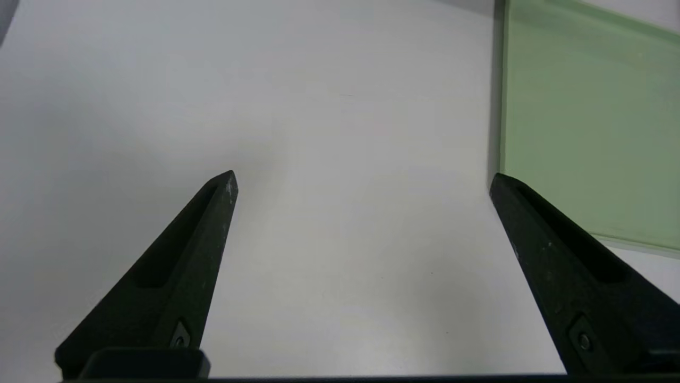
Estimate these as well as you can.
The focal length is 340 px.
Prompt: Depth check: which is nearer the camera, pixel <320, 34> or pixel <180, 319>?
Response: Pixel <180, 319>.

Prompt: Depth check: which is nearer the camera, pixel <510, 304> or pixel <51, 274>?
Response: Pixel <51, 274>.

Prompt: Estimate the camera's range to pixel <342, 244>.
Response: Approximately 28.3 cm.

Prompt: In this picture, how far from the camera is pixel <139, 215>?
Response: Approximately 25.7 cm.

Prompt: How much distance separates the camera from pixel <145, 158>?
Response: Approximately 26.6 cm.

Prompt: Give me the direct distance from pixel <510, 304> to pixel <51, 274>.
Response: Approximately 36.2 cm.

